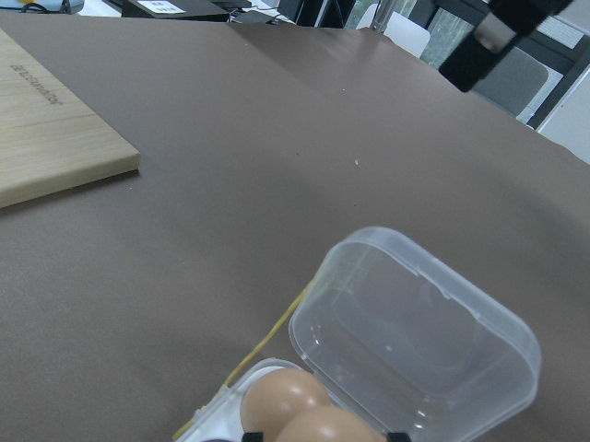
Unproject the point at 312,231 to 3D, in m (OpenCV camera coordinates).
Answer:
(0.016, 0.008, 0.403)

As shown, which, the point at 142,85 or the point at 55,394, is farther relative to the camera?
the point at 142,85

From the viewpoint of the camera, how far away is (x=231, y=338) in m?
0.282

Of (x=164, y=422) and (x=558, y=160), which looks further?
(x=558, y=160)

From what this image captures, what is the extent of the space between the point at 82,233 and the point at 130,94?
0.732 feet

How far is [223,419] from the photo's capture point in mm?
209

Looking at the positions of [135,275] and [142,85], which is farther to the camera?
[142,85]

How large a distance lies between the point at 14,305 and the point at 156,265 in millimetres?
88

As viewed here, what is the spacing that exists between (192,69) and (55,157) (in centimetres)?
29.4

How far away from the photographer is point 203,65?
0.594 m

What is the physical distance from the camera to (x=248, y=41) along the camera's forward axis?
742mm

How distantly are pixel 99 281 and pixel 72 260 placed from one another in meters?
0.024

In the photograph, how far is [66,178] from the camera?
32.0 centimetres

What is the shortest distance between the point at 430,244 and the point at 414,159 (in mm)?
199

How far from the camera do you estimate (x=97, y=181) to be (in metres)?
0.345

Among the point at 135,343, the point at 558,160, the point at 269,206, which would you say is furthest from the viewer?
the point at 558,160

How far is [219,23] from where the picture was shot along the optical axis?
0.757 metres

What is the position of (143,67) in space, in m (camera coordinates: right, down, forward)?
(-0.186, -0.191, 0.524)

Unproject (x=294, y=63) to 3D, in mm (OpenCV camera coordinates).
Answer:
(-2, -278, 747)

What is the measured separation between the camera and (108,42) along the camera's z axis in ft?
1.764

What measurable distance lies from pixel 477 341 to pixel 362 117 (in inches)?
20.84

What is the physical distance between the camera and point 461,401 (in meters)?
0.218

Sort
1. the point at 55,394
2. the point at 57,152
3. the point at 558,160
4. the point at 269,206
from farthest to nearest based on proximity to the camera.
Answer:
the point at 558,160, the point at 269,206, the point at 57,152, the point at 55,394
